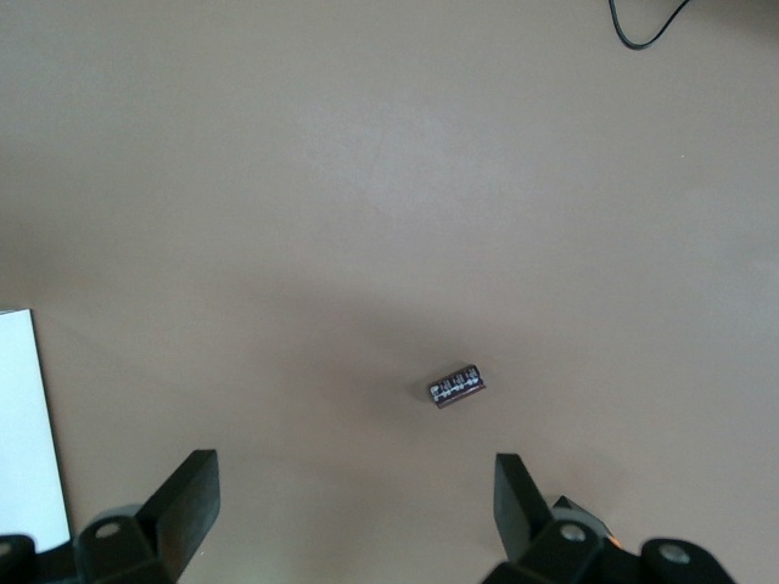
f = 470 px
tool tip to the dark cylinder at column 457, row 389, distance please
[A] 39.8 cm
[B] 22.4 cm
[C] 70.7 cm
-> A
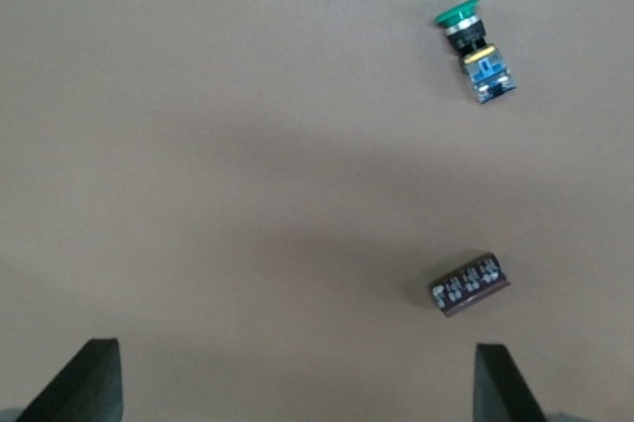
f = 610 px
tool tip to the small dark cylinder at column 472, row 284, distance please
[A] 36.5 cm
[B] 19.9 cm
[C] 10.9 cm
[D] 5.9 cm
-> A
